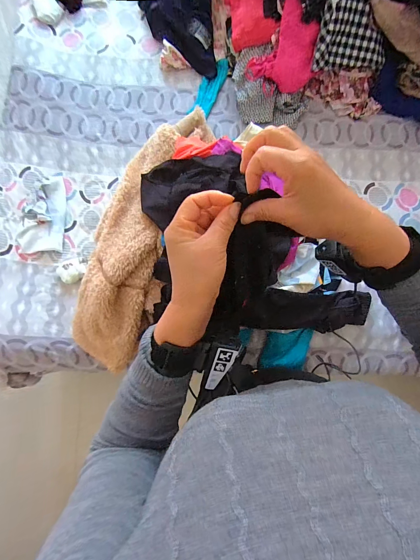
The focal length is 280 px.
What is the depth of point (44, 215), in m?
0.877
